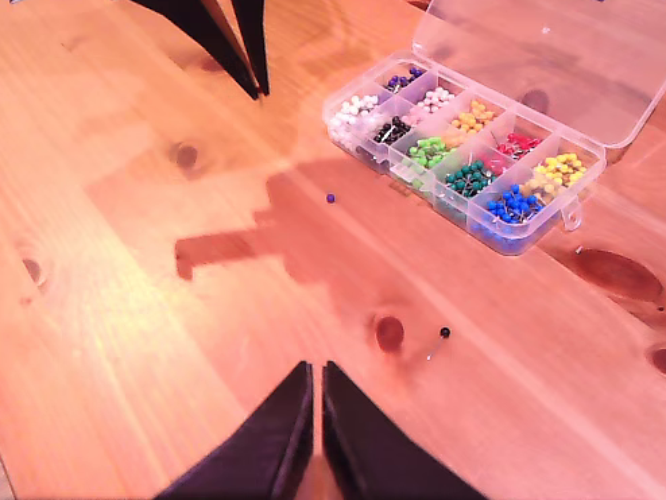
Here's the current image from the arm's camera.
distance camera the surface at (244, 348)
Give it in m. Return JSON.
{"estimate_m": 0.252}

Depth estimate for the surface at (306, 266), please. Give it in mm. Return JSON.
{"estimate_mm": 274}

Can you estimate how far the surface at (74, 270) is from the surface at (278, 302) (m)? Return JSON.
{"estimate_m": 0.105}

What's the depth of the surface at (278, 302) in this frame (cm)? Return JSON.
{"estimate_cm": 26.4}

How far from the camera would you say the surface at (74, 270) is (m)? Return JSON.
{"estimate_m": 0.291}

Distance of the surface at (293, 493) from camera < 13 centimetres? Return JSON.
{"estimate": true}

